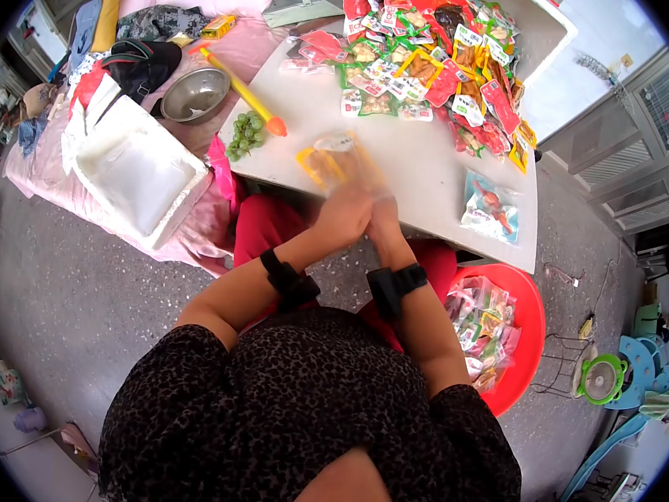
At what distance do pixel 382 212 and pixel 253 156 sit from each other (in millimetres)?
281

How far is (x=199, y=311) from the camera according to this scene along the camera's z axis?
0.936 feet

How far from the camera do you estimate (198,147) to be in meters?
0.51

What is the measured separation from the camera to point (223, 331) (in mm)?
291

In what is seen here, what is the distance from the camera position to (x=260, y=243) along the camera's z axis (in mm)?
482

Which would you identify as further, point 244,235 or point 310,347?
point 244,235

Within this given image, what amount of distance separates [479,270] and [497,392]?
21.15 inches

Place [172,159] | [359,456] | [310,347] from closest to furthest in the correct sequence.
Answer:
[359,456] → [310,347] → [172,159]

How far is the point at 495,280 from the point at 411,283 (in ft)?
2.60

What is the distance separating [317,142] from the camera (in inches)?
18.12

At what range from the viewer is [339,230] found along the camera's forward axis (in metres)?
0.36

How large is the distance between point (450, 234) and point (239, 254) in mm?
428

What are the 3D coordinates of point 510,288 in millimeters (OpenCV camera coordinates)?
(786, 165, 934)

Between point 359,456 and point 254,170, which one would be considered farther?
point 254,170

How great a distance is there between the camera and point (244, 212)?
0.49 meters

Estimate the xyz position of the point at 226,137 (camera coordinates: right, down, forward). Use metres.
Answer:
(-0.228, -0.239, 0.468)

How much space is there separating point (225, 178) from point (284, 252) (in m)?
0.23

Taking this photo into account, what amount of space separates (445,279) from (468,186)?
0.20 metres

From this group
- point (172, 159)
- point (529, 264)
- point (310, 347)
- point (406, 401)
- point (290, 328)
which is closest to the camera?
point (406, 401)

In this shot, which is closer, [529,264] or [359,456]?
[359,456]

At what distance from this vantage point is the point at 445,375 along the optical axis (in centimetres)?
28.1

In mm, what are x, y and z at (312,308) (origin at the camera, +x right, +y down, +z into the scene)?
(-39, 104, 456)

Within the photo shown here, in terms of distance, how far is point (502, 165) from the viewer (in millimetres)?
514
